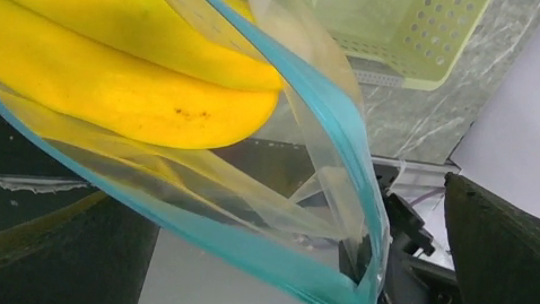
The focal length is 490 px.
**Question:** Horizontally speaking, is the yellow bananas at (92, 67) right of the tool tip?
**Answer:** no

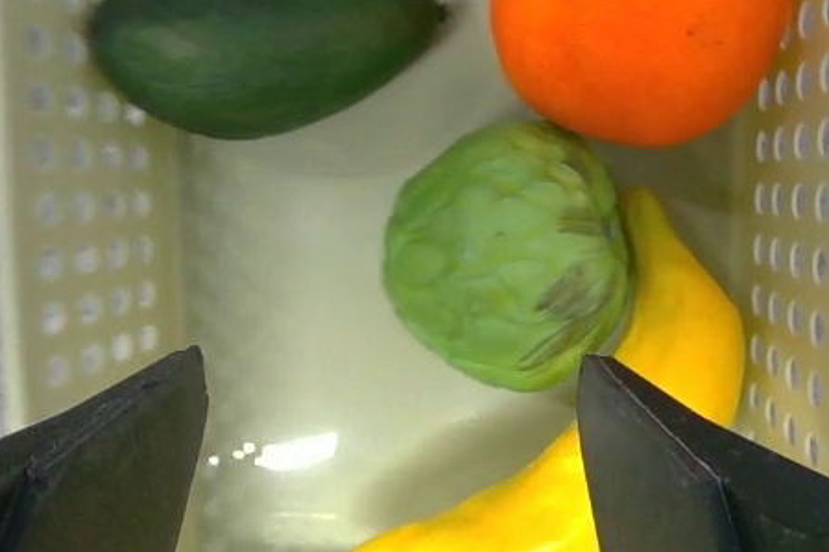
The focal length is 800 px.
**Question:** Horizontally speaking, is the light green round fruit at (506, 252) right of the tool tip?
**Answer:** yes

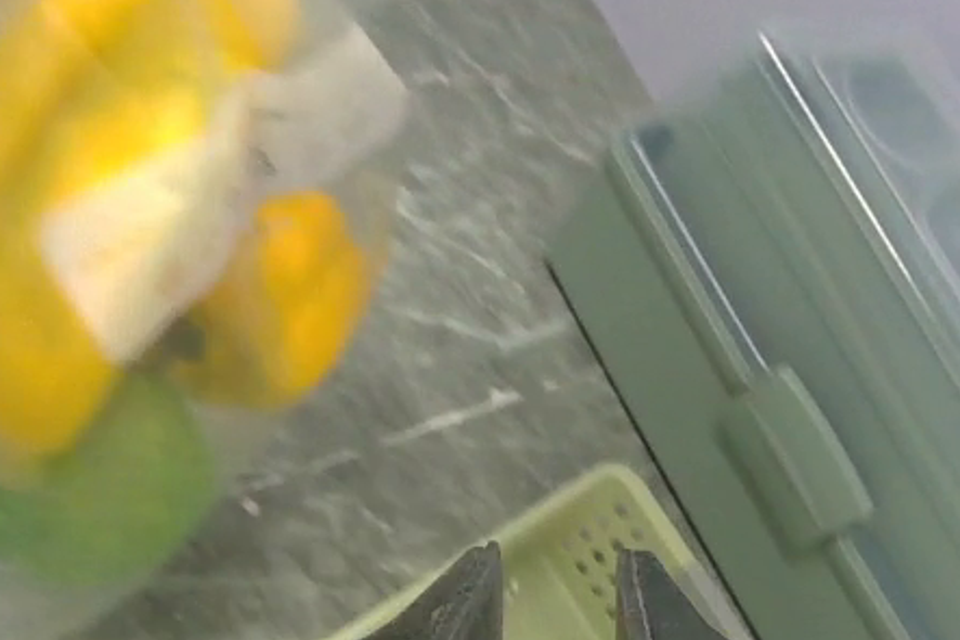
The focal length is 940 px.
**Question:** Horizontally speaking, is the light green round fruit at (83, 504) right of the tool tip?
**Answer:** no

